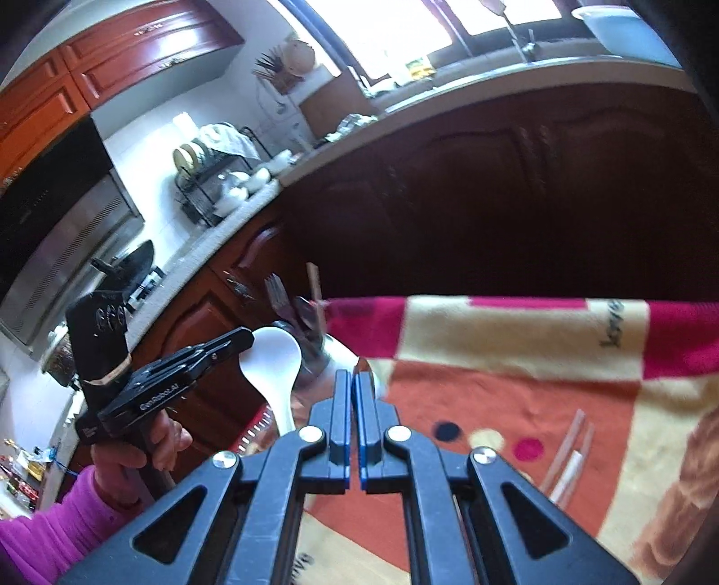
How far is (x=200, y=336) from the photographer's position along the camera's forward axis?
29.61 inches

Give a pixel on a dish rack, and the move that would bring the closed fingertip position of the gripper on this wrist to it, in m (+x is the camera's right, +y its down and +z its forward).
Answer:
(216, 180), offset (-0.697, -0.717, 1.110)

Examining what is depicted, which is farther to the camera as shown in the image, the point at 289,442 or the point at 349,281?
the point at 349,281

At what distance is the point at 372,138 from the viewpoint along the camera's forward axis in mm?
592

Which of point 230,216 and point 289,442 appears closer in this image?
point 289,442

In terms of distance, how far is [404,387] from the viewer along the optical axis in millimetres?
370

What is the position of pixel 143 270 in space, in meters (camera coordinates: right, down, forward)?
(-0.716, -0.133, 0.769)

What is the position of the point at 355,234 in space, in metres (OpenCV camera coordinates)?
(0.029, -0.250, 0.913)

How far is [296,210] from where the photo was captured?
968 millimetres

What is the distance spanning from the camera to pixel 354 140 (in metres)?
0.62

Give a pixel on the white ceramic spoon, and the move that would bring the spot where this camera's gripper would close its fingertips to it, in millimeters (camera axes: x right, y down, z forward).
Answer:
(274, 365), offset (-61, 10, 91)

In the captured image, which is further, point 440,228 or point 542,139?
point 440,228

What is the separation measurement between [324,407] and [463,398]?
272 mm

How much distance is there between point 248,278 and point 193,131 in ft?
3.42

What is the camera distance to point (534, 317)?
0.878 feet

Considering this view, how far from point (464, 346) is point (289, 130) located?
1.33 meters

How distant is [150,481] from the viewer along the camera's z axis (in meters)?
0.16

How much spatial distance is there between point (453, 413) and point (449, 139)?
552 mm

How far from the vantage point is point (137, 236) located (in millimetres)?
986
